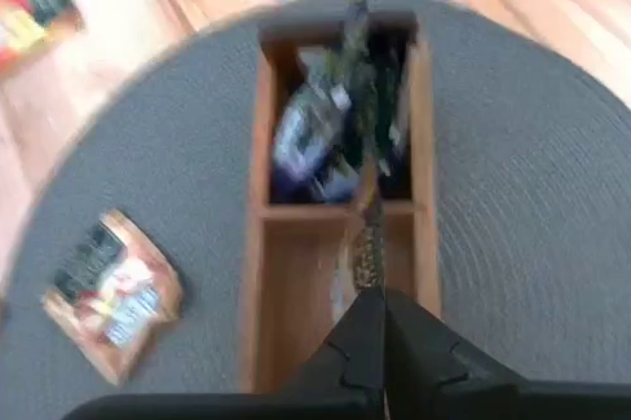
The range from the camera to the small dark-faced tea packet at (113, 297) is 22 cm.
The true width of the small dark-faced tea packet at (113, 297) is 6 cm.
